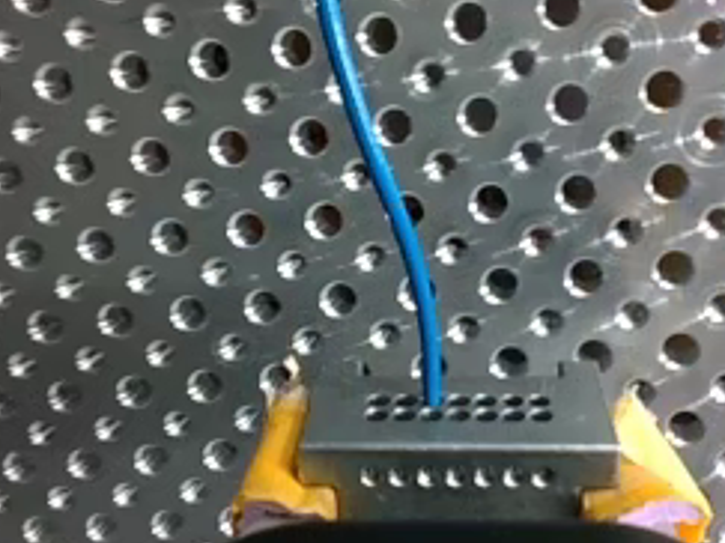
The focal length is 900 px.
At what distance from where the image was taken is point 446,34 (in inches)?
7.80

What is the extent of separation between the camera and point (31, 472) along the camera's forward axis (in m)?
0.261

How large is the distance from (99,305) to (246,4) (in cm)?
8.6

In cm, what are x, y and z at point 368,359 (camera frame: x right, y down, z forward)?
(0.1, 2.2, 22.5)

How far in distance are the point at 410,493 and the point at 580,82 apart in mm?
108

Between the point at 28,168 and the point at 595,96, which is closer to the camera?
the point at 595,96

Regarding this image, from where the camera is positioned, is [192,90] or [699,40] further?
[192,90]

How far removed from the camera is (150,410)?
24.4 centimetres

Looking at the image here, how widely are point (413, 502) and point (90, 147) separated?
0.458 feet

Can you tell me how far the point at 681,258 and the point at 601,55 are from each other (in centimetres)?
5.0

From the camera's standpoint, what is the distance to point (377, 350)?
0.224 metres

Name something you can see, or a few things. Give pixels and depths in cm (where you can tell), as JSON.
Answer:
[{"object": "cable", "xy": [386, 171]}, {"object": "connector", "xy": [457, 434], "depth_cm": 12.4}]

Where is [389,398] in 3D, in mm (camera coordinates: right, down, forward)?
(4, 19, 134)

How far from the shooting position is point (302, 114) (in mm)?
211

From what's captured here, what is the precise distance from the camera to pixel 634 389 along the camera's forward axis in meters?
0.214

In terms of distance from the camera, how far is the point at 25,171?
0.233 metres

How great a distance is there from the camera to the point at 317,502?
123 mm

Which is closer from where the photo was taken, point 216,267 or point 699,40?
point 699,40
